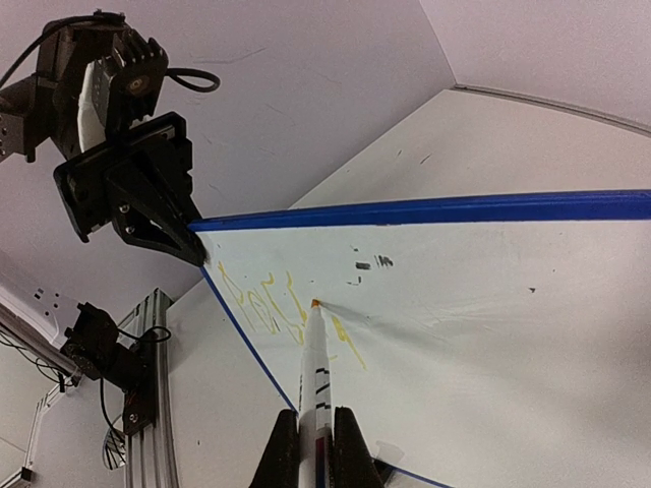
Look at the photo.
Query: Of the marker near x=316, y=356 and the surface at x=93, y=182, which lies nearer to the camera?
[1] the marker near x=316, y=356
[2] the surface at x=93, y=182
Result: 1
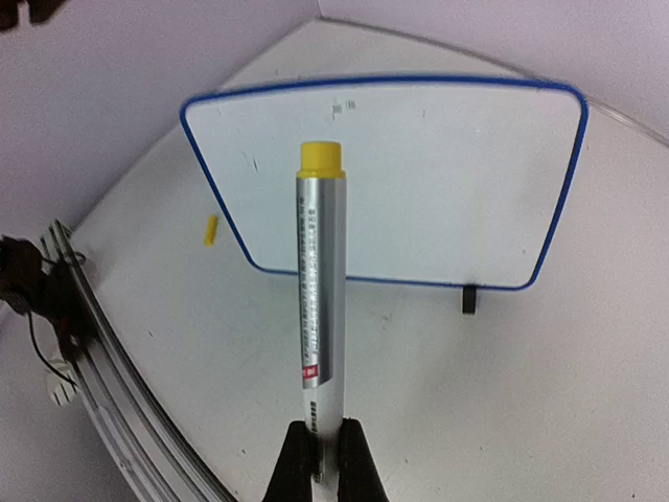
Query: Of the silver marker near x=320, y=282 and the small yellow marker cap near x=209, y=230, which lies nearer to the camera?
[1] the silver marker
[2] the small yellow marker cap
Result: 1
